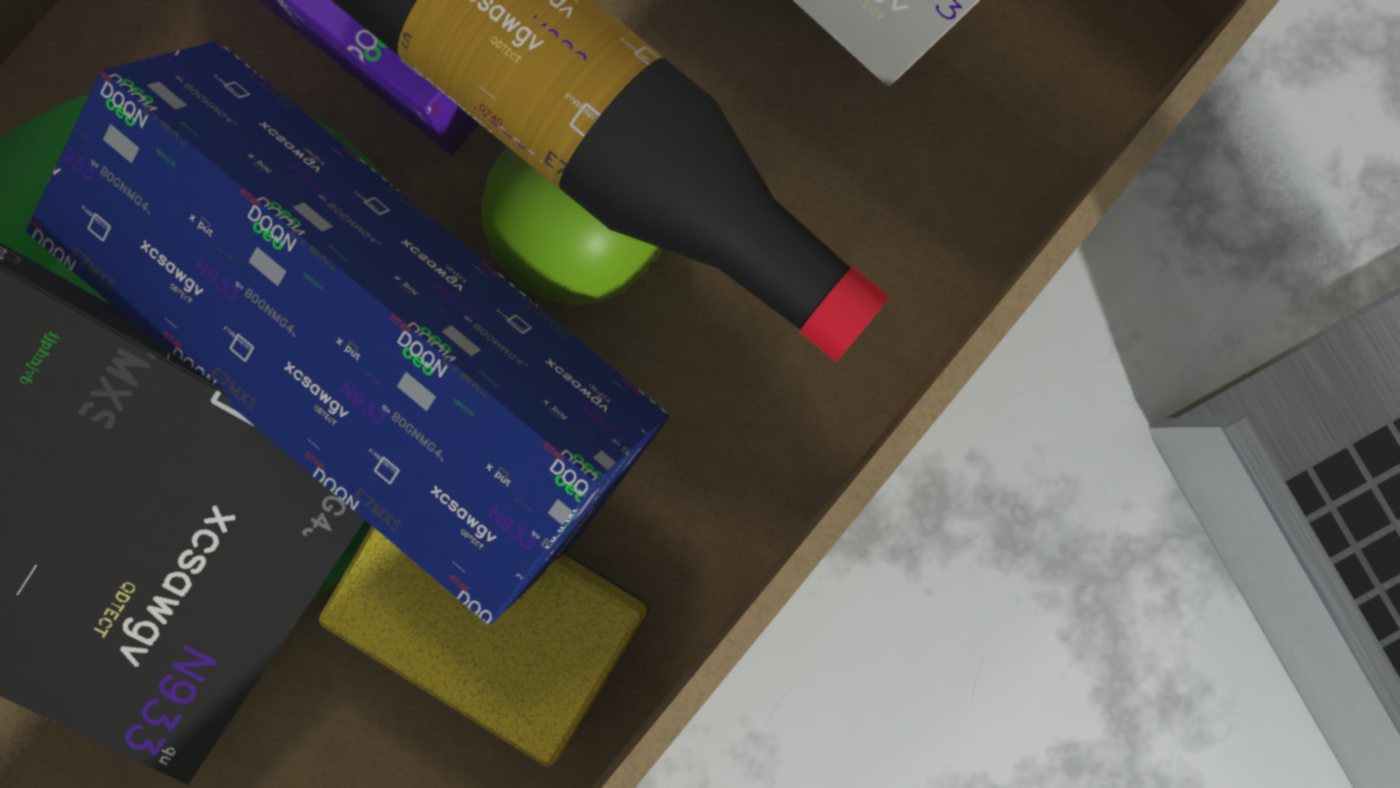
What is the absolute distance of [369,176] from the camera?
2.213 feet

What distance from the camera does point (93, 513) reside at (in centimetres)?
65.5

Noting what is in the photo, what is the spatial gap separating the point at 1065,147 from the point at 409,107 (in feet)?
0.888

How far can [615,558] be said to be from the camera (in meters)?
0.731

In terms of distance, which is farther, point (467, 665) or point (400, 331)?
point (467, 665)

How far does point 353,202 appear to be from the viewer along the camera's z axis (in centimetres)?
65.5

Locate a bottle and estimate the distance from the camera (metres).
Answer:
[626, 143], 0.613 metres

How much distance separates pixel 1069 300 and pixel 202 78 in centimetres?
35.6

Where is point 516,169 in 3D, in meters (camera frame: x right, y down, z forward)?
(-0.069, -0.085, 0.675)

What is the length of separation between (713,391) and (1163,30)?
0.243 m

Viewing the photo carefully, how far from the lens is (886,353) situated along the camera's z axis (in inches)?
29.10

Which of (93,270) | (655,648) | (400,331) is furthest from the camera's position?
(655,648)

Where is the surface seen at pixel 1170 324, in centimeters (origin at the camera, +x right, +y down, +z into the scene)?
(19.5, -2.9, 74.3)

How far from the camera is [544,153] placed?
62.6cm

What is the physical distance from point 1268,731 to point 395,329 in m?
0.387

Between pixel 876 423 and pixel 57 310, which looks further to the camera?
pixel 876 423

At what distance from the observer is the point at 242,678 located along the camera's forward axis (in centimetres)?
68.6

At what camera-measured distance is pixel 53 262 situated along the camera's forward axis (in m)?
0.739

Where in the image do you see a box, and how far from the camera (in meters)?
(342, 321), 0.625 meters
